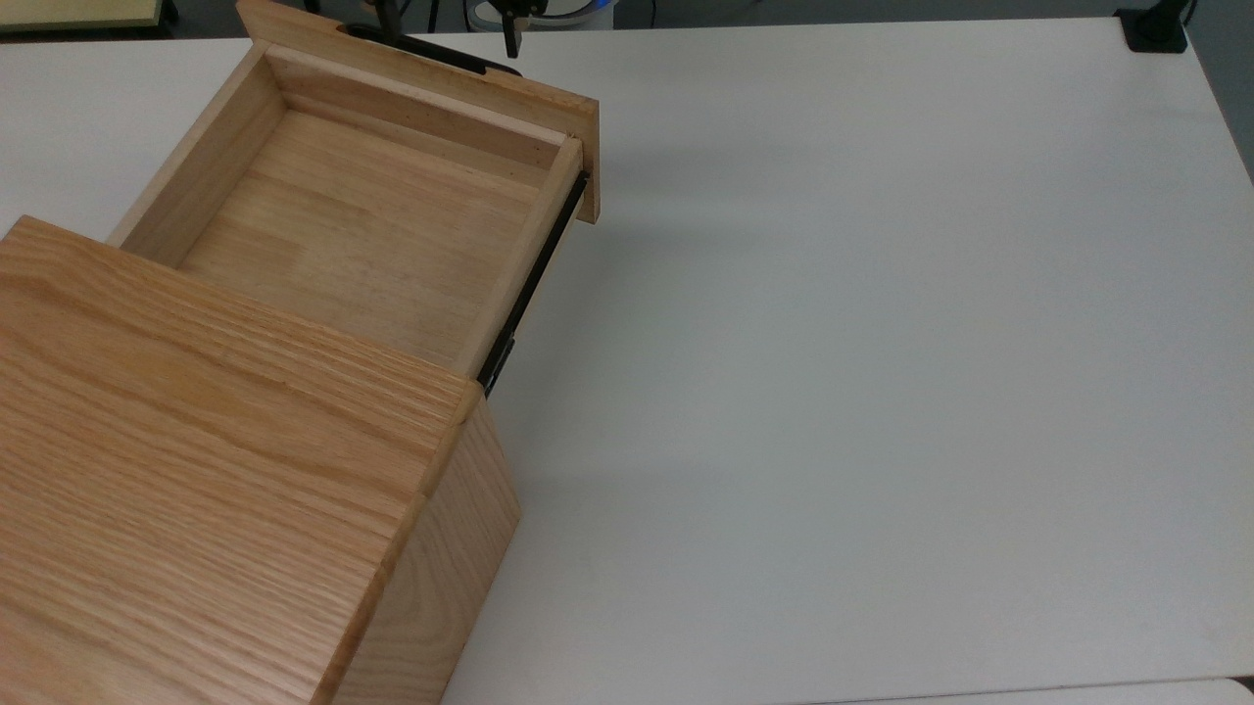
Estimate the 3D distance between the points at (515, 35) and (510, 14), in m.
0.025
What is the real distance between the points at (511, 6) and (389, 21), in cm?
9.8
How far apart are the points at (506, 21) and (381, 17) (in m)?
0.093
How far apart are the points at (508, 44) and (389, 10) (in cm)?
9.0
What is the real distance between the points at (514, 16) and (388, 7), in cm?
9.8
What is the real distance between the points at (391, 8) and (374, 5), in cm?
2.0
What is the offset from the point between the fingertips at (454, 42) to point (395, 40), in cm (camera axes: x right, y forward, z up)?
-4.3, -0.4, 0.0
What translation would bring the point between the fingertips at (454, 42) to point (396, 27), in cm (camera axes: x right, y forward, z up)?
-4.3, -0.4, 0.9
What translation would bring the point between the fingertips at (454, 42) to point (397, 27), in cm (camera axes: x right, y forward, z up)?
-4.3, -0.1, 1.1
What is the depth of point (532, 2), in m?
0.602
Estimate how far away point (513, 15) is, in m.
0.614
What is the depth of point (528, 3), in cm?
60.3
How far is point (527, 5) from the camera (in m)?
0.605
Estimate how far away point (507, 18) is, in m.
0.617
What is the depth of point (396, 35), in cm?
65.8
